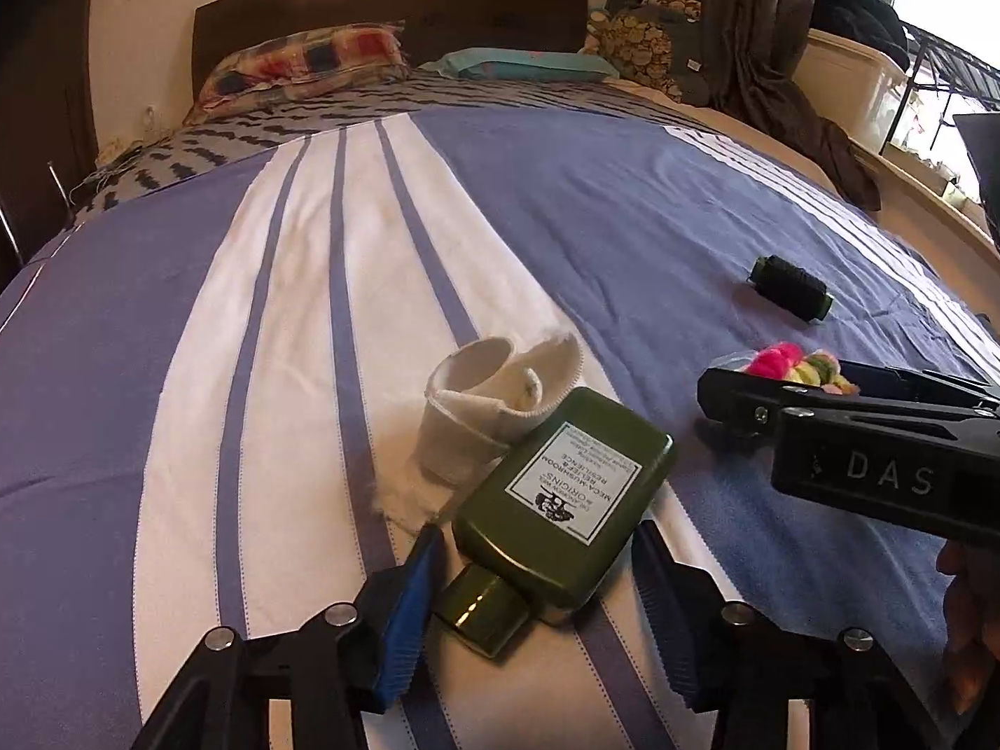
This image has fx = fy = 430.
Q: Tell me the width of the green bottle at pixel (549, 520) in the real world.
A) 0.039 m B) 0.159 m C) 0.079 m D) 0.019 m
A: A
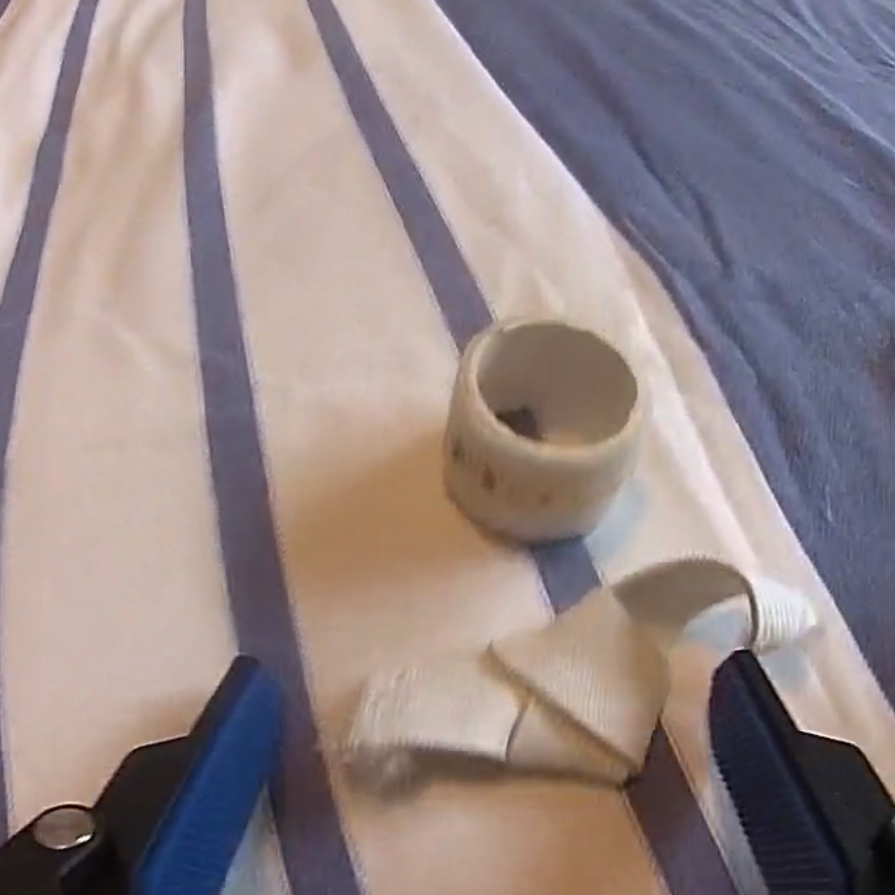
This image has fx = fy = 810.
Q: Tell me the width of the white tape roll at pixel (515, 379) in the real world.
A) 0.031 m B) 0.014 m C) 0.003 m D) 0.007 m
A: A
